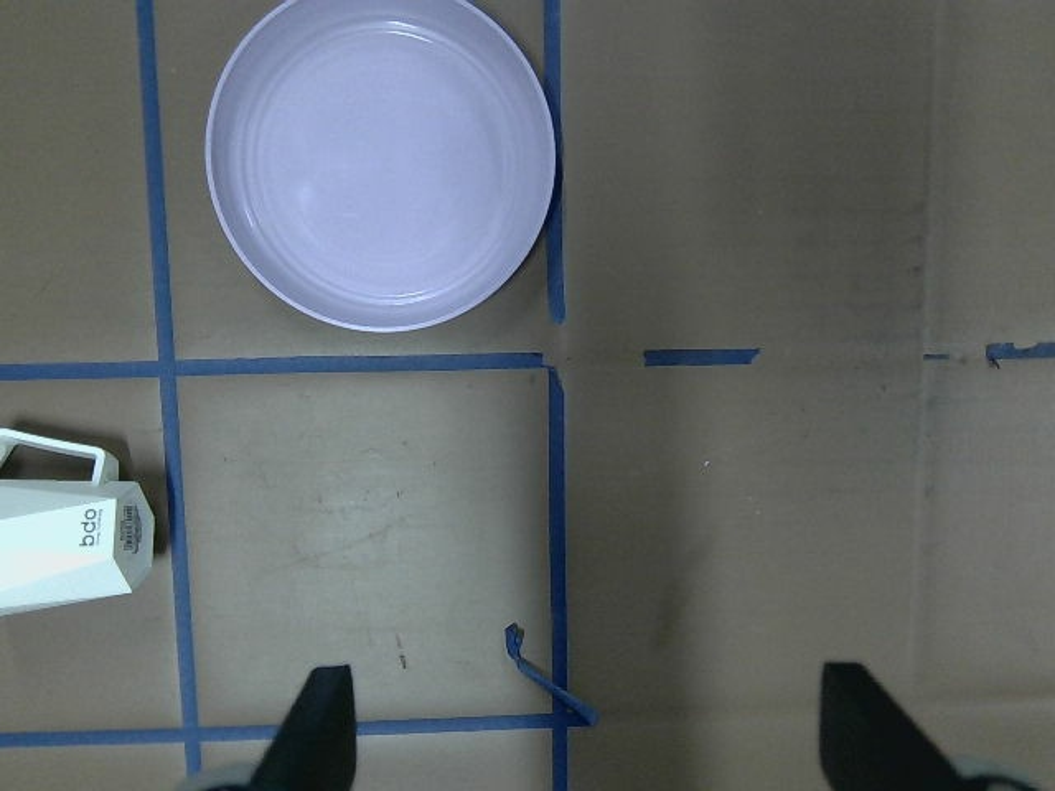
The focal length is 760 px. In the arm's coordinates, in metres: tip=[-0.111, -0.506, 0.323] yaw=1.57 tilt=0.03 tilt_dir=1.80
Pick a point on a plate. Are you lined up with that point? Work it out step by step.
Plate: at (383, 152)
Going straight down, the gripper lands at: (535, 438)
Error right in the image ~ -0.089 m
Error up in the image ~ 0.177 m
Image right, in the arm's axes = (cos(yaw), sin(yaw)) = (cos(1.57), sin(1.57)) = (0.001, 1.000)
Image up, in the arm's axes = (-sin(yaw), cos(yaw)) = (-1.000, 0.001)
Move = error right * image right + error up * image up = -0.089 * (0.001, 1.000) + 0.177 * (-1.000, 0.001) = (-0.177, -0.089) m
New position = tip + move = (-0.111, -0.506) + (-0.177, -0.089) = (-0.288, -0.595) m
Distance to move = sqrt((-0.177)**2 + (-0.089)**2) = 0.198 m
Lined up (within 0.02 m)? 0.198 >= 0.02, so no
